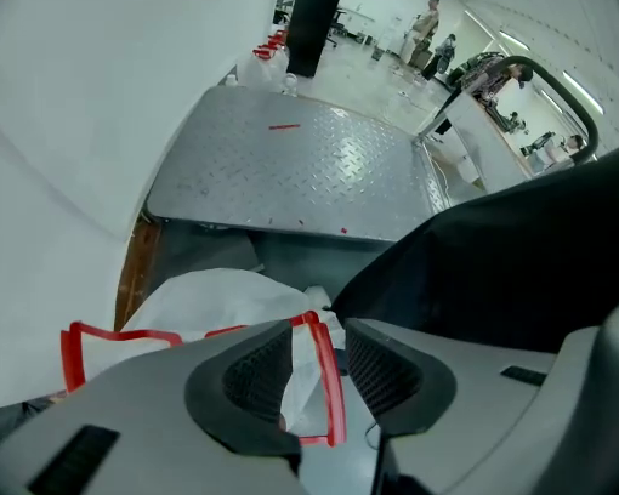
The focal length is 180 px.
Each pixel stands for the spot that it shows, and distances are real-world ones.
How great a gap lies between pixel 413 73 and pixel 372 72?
8.177 feet

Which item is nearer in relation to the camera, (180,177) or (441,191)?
(180,177)

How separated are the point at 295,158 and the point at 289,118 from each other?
0.710ft

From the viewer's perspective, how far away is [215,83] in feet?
2.027

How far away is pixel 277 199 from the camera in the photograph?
0.512 m

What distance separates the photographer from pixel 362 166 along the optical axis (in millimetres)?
632

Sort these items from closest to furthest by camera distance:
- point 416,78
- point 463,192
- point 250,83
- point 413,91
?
point 250,83 → point 463,192 → point 413,91 → point 416,78

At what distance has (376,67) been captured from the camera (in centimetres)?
254.5

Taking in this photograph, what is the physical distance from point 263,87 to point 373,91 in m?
1.937

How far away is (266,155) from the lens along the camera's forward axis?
543 mm

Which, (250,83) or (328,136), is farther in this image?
(250,83)

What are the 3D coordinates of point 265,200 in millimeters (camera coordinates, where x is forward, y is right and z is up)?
(502, -127, 132)

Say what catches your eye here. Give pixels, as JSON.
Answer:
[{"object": "white bag", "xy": [220, 299]}]

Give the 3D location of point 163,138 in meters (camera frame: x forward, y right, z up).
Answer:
(0.440, -0.474, 0.338)

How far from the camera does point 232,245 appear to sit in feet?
1.834

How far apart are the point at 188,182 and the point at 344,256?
22.59 inches

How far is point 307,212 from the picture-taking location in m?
0.523

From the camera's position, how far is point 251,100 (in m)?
0.604
